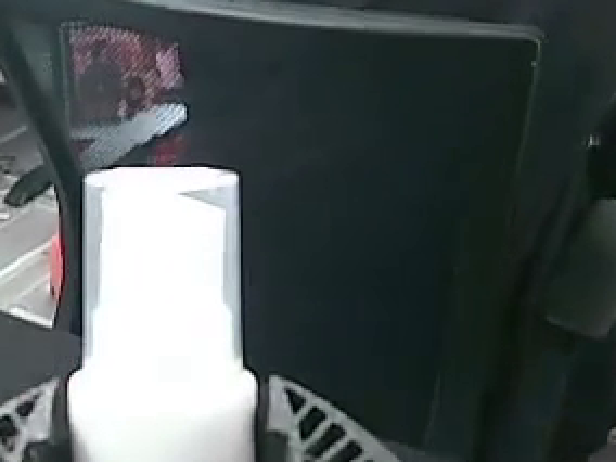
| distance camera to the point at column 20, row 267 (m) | 2.037 |
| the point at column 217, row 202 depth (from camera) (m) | 0.124 |
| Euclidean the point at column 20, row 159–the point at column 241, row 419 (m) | 2.464 |
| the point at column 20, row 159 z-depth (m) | 2.468 |
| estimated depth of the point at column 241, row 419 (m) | 0.124 |
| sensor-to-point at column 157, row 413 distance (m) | 0.119 |
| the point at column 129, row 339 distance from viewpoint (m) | 0.121 |
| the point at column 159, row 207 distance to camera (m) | 0.121 |
